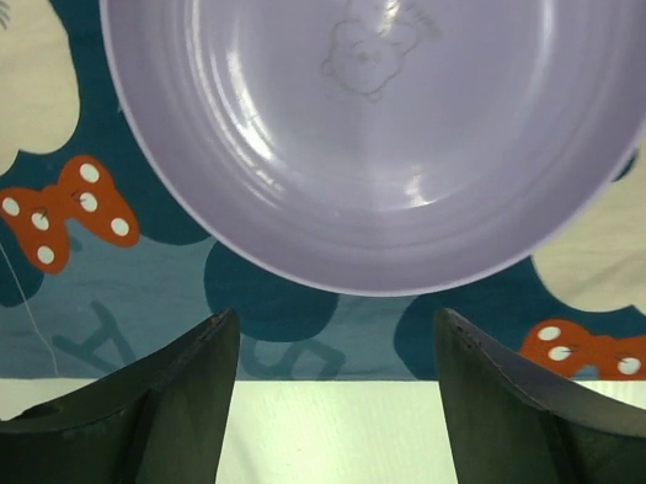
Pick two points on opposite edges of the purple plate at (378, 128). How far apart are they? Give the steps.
Actual span ≈ 19.1 cm
Opposite edges: (132, 129), (641, 129)
Apparent span = 641 − 132 = 509 px
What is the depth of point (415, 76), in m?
0.190
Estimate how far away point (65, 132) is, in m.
0.229
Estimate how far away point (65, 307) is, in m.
0.280
